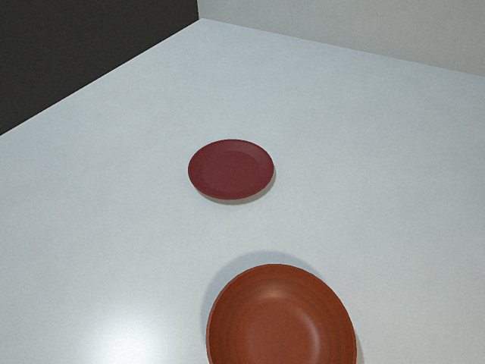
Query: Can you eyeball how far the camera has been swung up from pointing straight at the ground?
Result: 43 deg.
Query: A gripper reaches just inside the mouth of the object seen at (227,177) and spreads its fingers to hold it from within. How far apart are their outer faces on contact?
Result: 13 centimetres.
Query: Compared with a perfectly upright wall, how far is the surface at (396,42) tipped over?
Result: 0 deg.
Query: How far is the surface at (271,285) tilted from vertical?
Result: 47 deg.
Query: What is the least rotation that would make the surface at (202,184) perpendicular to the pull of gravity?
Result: 21 deg.
